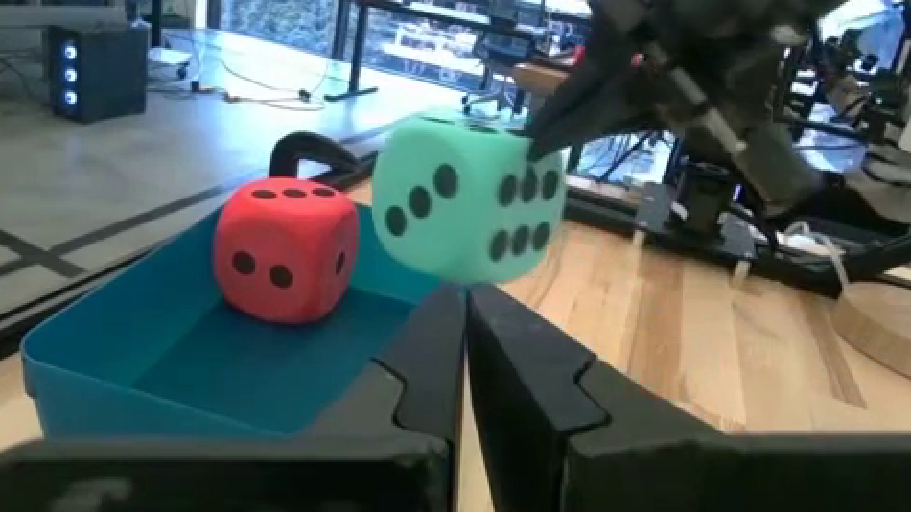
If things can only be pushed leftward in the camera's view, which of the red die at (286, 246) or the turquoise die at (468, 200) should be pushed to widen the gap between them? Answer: the red die
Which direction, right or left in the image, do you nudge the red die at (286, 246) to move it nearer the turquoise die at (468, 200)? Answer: right
